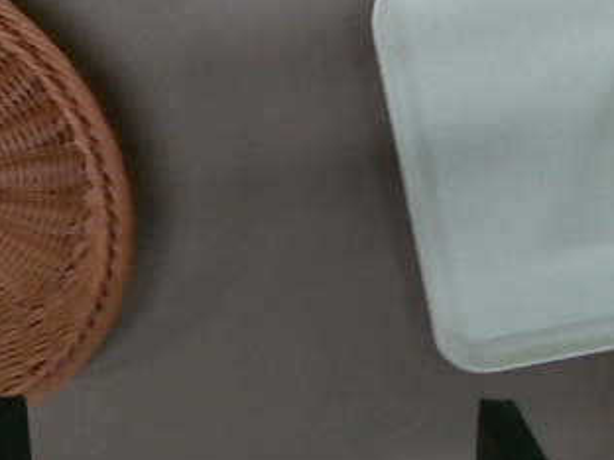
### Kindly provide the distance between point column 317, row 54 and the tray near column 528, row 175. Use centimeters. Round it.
Approximately 15 centimeters.

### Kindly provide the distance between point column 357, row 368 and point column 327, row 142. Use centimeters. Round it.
Approximately 16 centimeters.

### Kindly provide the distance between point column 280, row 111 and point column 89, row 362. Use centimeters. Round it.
Approximately 22 centimeters.

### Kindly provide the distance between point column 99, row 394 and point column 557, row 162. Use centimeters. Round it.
Approximately 34 centimeters.

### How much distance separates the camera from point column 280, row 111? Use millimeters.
That's 445 millimeters.

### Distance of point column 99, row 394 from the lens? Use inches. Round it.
Approximately 21 inches.

